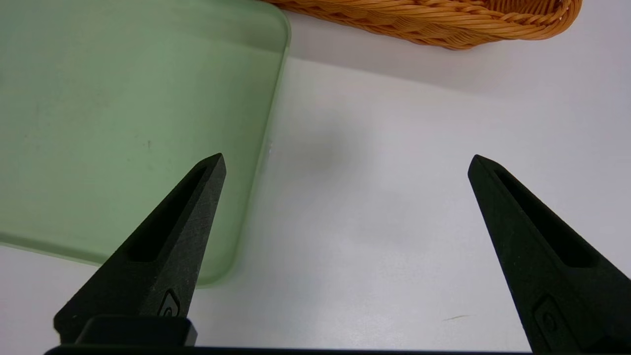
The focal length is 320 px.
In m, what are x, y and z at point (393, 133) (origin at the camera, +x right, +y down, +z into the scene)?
(0.071, -0.043, 0.302)

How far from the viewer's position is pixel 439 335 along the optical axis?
0.910 feet

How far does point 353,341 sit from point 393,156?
0.17 m

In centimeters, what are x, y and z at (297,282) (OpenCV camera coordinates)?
(-1.8, 9.1, 28.2)

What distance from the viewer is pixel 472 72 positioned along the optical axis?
0.31 meters

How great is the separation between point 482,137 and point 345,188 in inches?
5.49

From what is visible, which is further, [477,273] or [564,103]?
[564,103]

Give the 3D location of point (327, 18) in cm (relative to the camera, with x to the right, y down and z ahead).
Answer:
(0.9, -15.7, 31.1)

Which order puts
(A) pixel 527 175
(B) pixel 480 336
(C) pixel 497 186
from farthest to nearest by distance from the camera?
(A) pixel 527 175 → (B) pixel 480 336 → (C) pixel 497 186

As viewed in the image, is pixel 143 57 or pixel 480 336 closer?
pixel 480 336

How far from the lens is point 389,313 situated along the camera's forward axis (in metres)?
0.28

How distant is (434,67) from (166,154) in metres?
0.27

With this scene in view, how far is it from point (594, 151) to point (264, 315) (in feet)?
1.13

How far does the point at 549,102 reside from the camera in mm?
309

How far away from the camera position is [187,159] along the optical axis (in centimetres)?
29.4

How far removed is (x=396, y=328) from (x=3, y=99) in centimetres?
41.8

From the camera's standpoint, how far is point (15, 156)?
29.2 cm

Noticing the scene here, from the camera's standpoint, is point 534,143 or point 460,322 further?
point 534,143

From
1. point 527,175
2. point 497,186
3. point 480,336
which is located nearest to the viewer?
point 497,186

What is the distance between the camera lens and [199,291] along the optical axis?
0.28 meters

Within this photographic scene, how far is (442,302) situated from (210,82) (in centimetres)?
29.4

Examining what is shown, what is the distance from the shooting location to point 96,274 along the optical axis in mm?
68

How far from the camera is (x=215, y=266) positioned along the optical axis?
0.28m
